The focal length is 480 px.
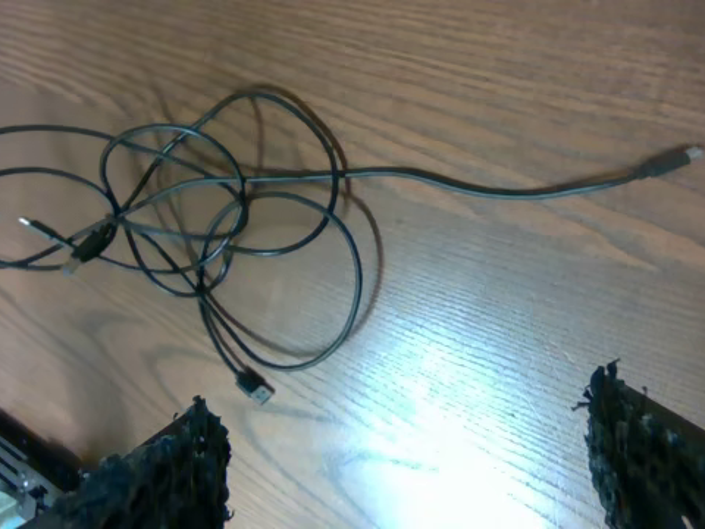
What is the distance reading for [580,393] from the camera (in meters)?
0.287

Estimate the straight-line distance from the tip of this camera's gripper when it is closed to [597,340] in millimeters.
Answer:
232

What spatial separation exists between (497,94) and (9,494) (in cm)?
65.1

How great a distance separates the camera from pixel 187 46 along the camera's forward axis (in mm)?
408

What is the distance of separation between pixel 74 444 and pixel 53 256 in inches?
8.21

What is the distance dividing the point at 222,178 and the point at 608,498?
374 millimetres

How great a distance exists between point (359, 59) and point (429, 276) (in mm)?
160

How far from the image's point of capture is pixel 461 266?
31.4 centimetres

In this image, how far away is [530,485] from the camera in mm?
307

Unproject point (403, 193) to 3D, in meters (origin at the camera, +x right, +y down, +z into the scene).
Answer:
(0.036, -0.049, 0.329)

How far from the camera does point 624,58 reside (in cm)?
25.6

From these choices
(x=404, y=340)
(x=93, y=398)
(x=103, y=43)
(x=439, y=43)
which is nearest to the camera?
(x=439, y=43)

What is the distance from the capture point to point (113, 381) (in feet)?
1.646

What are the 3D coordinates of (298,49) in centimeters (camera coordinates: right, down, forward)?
(-3.9, -16.0, 35.7)

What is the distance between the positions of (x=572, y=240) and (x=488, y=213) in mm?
54

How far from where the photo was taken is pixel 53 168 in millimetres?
511

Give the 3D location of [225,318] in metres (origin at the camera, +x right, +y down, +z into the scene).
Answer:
(-0.108, 0.046, 0.420)

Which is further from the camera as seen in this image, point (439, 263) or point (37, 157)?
point (37, 157)

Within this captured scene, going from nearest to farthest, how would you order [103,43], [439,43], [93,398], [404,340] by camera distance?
[439,43] < [404,340] < [103,43] < [93,398]

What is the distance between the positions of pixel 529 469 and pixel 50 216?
1.700 feet

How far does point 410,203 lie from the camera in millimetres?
327

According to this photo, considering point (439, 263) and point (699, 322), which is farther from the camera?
point (439, 263)

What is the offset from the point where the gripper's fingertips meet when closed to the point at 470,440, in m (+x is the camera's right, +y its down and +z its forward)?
(0.075, 0.087, 0.230)

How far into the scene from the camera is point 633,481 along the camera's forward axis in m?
0.065

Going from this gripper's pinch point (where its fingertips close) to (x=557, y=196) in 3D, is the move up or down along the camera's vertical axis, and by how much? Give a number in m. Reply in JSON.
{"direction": "up", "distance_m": 0.076}

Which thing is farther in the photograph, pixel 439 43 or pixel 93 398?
pixel 93 398

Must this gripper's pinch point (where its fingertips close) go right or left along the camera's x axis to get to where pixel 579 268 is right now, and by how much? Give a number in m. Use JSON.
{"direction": "right", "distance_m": 0.131}
